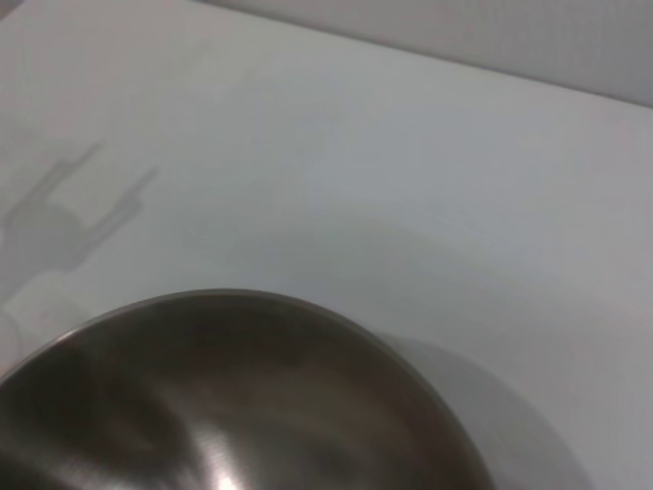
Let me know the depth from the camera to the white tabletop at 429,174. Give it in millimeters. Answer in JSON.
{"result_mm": 384}
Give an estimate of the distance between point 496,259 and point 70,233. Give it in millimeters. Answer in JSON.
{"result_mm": 288}
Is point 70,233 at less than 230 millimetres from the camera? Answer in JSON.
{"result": false}
